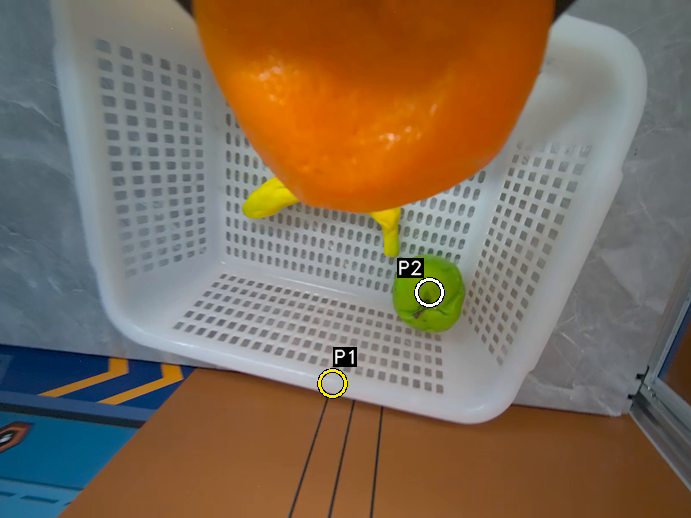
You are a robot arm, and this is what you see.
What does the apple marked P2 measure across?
The apple marked P2 is approximately 0.063 m in width.
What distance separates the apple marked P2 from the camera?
Looking through the camera, the apple marked P2 is about 0.250 m away.
